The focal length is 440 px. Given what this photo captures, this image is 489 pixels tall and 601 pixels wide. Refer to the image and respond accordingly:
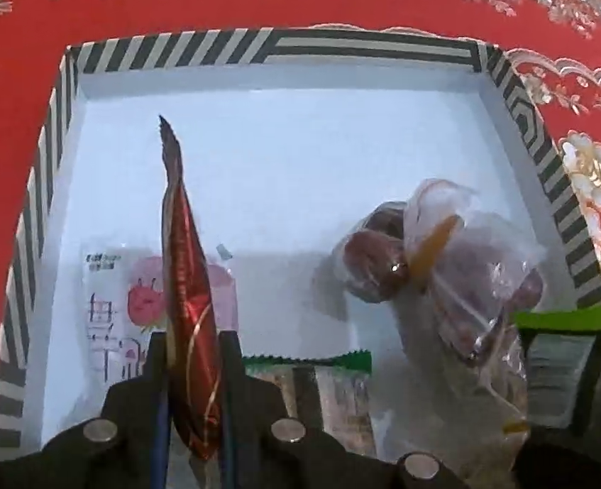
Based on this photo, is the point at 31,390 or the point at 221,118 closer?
the point at 31,390

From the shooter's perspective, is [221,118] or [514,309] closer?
[514,309]

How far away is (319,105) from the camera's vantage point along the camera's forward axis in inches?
8.21

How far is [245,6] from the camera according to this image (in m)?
0.245

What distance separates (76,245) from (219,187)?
0.214 feet

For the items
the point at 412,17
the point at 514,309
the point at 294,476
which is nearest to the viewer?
the point at 294,476

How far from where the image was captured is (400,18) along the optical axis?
259 mm

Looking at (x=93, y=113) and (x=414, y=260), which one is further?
(x=93, y=113)

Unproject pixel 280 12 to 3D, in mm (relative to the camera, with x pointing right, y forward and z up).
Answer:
(-6, 245, 143)

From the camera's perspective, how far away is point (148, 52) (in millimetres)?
179

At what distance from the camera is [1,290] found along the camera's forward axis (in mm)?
150

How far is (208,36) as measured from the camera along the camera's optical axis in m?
0.178

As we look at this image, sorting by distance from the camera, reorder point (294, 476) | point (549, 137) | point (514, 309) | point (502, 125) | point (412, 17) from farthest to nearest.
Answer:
point (412, 17)
point (502, 125)
point (549, 137)
point (514, 309)
point (294, 476)

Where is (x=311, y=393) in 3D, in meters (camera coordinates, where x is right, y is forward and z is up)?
(0.005, 0.127, -0.045)

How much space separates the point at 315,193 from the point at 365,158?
1.27 inches

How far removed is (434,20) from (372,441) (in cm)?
26.3

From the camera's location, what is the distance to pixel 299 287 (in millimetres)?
168

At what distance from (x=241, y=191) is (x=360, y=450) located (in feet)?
0.371

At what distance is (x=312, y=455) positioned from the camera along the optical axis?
0.074 m

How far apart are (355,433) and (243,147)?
0.422 feet

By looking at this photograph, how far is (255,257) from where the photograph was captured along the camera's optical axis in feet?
0.558

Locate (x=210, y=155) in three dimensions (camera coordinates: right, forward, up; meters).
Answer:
(-0.039, 0.188, 0.040)

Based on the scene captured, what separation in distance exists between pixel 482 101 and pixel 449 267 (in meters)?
0.144
